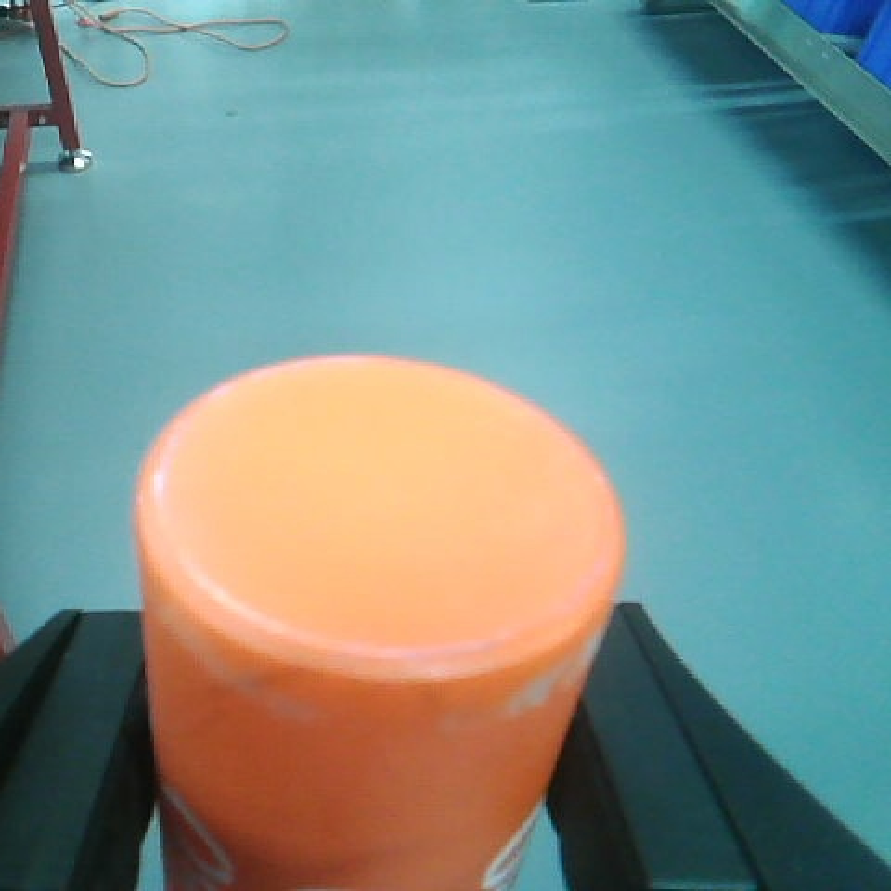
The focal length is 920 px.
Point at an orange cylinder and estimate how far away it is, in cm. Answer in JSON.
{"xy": [385, 539], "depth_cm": 9.2}
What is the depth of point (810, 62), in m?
1.833
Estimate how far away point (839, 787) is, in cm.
114.7
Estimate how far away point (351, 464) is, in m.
0.101
